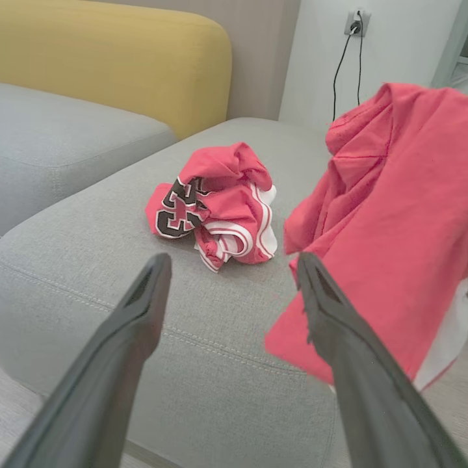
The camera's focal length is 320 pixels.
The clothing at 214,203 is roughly 188mm across.
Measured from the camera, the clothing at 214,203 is 396mm away.
